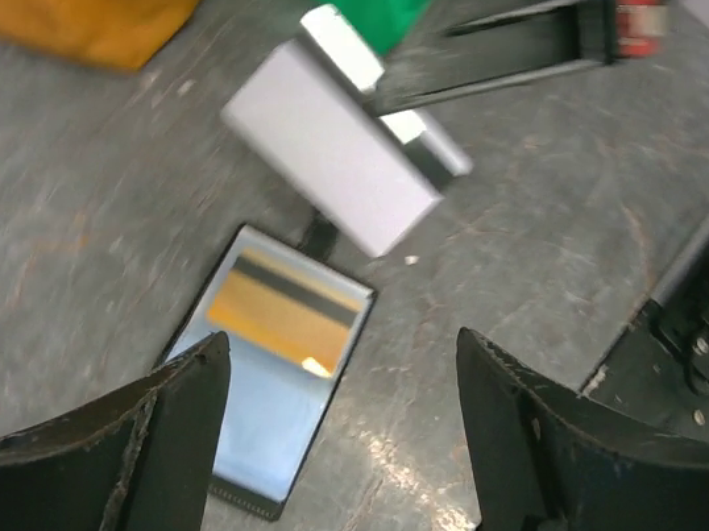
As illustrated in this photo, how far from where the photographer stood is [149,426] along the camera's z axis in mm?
88

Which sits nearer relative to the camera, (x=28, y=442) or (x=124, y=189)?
(x=28, y=442)

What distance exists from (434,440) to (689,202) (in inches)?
12.98

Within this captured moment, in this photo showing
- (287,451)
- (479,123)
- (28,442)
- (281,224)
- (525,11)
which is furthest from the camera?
(479,123)

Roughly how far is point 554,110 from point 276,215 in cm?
27.2

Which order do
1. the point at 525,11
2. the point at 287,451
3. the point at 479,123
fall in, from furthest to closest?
the point at 479,123, the point at 287,451, the point at 525,11

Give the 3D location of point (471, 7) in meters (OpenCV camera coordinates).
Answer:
(0.042, -0.094, 0.189)

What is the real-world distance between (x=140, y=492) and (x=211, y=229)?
269 mm

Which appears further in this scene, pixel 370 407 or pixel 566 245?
pixel 566 245

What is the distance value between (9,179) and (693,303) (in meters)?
0.500

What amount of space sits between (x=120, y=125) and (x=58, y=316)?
0.444 ft

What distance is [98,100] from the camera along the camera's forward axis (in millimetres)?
350

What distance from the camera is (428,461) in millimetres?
322

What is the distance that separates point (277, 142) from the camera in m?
0.201

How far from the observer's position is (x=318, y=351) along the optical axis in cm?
32.1

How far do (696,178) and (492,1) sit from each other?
389 millimetres

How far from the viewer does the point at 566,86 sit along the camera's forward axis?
472 mm

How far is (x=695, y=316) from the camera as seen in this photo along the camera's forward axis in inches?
15.93

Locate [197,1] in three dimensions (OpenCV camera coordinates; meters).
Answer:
(-0.117, -0.196, 0.385)

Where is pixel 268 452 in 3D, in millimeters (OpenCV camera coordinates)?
(-50, 107, 292)

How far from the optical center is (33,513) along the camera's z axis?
55mm

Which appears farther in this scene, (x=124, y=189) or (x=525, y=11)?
(x=124, y=189)

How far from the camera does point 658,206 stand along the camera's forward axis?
0.450m
